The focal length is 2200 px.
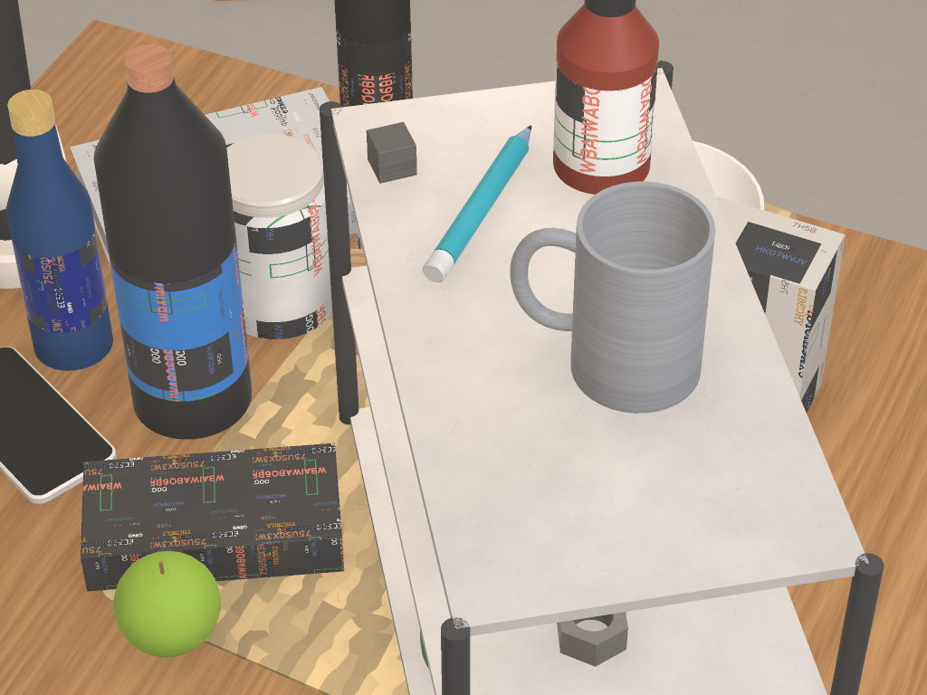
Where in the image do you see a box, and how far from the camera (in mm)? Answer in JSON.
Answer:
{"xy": [215, 512], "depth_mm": 1494}

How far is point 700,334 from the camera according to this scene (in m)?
1.197

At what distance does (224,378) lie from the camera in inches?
61.60

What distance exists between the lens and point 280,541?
147.6cm

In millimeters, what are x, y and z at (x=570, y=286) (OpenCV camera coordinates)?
(63, -36, 1286)

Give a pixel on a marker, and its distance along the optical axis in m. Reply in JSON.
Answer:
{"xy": [477, 207], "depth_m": 1.315}

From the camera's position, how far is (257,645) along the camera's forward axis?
1460 millimetres

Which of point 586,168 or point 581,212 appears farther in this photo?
point 586,168

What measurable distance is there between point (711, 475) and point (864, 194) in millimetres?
2079

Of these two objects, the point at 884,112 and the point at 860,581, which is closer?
the point at 860,581

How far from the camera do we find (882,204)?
3173 millimetres

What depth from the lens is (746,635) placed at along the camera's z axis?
1.280 metres

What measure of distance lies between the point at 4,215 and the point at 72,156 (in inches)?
6.16

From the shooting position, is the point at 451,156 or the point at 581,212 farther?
the point at 451,156

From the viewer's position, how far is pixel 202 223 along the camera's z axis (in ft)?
4.784

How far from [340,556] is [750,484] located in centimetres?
40.1

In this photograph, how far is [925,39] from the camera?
3.451 meters

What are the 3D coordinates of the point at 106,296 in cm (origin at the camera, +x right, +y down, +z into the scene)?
(-26.6, -3.8, 163.8)

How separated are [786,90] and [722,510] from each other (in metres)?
2.279
